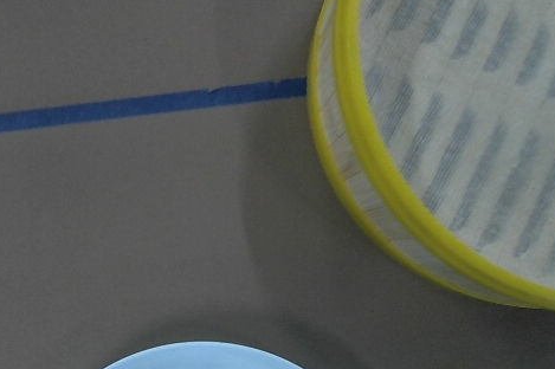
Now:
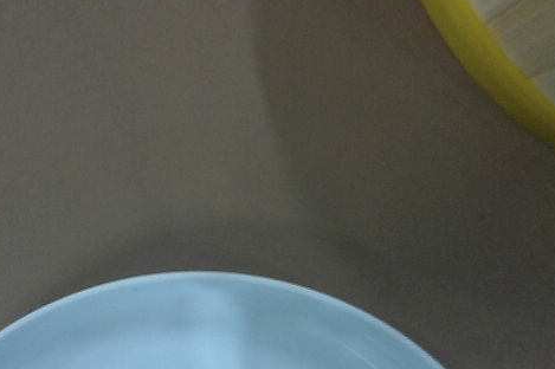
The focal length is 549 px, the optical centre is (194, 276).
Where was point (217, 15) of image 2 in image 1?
[227, 189]
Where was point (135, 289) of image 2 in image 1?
[174, 349]
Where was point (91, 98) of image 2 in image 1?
[151, 234]
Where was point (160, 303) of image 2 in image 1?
[188, 358]
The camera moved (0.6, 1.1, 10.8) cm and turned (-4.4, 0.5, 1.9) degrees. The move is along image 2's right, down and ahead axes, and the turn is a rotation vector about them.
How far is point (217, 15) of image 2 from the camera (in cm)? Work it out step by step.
In image 1: (227, 189)
Lens distortion: small
Without the rotation = (227, 189) rotated by (4.4, -0.5, -1.9) degrees = (219, 144)
Disparity in y = 144 − 15 = 129 px
Pixels from centre = 144 − 276 = -132 px
Depth = (focal length × move down − pixels from centre × move ahead) / disparity = (549 × 1.1 − (-132) × 10.8) / 129 = (603.9 − (-1425.6)) / 129 = 2029.5 / 129 = 15.7 cm
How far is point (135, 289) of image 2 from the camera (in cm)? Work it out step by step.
In image 1: (174, 349)
Lens distortion: small
Without the rotation = (174, 349) rotated by (4.4, -0.5, -1.9) degrees = (171, 307)
Disparity in x = 171 − 135 = 36 px
Pixels from centre = 171 − 194 = -23 px
Depth = (focal length × move right − pixels from centre × move ahead) / disparity = (549 × 0.6 − (-23) × 10.8) / 36 = (329.4 − (-248.4)) / 36 = 577.8 / 36 = 16.0 cm
